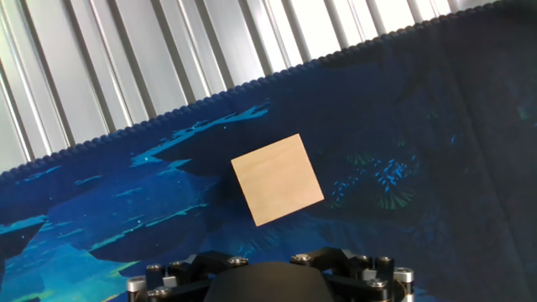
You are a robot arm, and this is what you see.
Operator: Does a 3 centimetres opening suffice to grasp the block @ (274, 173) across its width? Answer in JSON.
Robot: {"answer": false}
